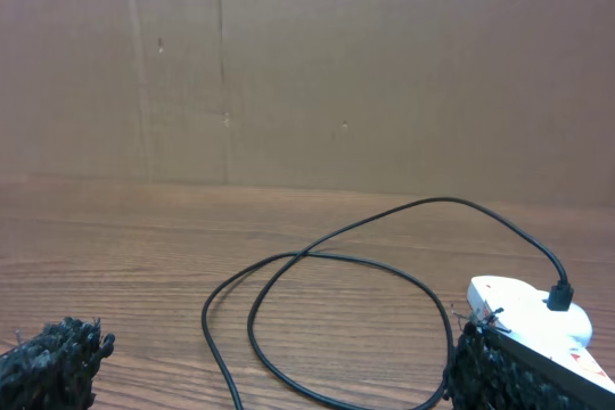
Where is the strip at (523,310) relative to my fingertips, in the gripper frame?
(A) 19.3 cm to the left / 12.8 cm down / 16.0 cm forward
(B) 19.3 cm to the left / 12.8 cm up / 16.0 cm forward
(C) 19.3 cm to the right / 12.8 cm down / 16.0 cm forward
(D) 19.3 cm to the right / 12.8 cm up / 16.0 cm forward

C

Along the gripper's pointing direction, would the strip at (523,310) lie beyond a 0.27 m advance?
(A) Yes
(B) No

B

